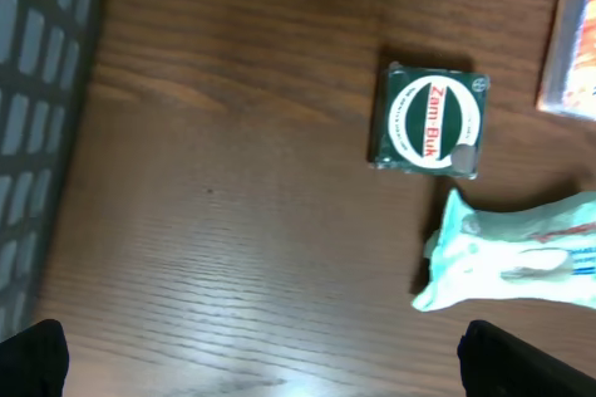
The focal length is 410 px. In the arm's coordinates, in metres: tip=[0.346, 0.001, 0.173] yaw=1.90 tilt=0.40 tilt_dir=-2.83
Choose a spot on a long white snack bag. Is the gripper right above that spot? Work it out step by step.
Long white snack bag: pixel (535, 254)
Where the gripper would land: (256, 235)
Offset right in the image: about 0.166 m
Offset up in the image: about -0.004 m
Image right, in the arm's axes = (cos(yaw), sin(yaw)) = (cos(1.90), sin(1.90)) = (-0.323, 0.946)
Image up, in the arm's axes = (-sin(yaw), cos(yaw)) = (-0.946, -0.323)
Move = offset right * image right + offset up * image up = 0.166 * (-0.323, 0.946) + (-0.004) * (-0.946, -0.323) = (-0.050, 0.158) m
Goal = tip + move = (0.346, 0.001) + (-0.050, 0.158) = (0.296, 0.159) m
Distance to move = sqrt((-0.050)^2 + 0.158^2) = 0.166 m
Lined up (within 0.02 m)? 0.166 >= 0.02, so no
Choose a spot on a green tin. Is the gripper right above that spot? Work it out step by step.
Green tin: pixel (431, 99)
Where the gripper would land: (256, 235)
Offset right in the image: about 0.104 m
Offset up in the image: about 0.088 m
Image right, in the arm's axes = (cos(yaw), sin(yaw)) = (cos(1.90), sin(1.90)) = (-0.323, 0.946)
Image up, in the arm's axes = (-sin(yaw), cos(yaw)) = (-0.946, -0.323)
Move = offset right * image right + offset up * image up = 0.104 * (-0.323, 0.946) + 0.088 * (-0.946, -0.323) = (-0.117, 0.070) m
Goal = tip + move = (0.346, 0.001) + (-0.117, 0.070) = (0.229, 0.071) m
Distance to move = sqrt((-0.117)^2 + 0.070^2) = 0.136 m
Lined up (within 0.02 m)? 0.136 >= 0.02, so no
